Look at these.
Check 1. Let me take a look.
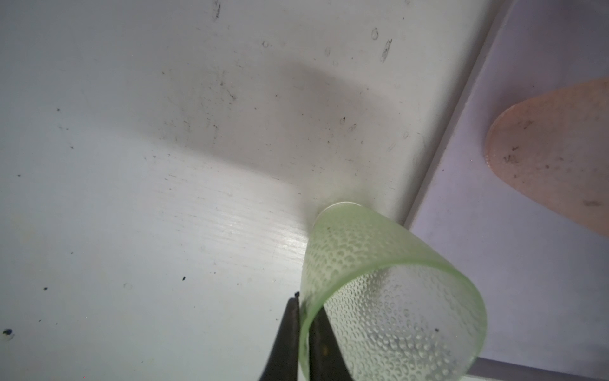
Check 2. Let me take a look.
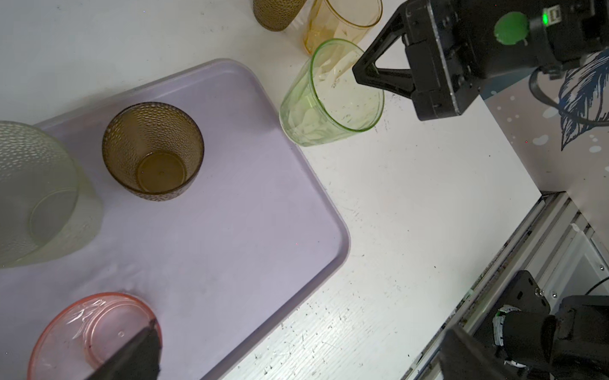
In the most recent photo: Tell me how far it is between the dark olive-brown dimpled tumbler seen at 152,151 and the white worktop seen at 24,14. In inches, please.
7.2 inches

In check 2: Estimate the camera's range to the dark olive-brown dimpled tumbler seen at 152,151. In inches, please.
11.5 inches

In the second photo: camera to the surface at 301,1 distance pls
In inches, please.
13.3 inches

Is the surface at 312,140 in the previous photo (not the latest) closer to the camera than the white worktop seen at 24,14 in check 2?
yes

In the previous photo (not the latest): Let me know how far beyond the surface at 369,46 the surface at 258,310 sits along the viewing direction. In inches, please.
1.9 inches

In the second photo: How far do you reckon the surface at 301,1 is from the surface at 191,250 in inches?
11.6 inches

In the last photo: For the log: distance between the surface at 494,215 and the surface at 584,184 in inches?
8.4 inches

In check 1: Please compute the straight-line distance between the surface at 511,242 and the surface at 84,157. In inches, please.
11.7 inches

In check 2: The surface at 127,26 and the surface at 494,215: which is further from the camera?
the surface at 494,215

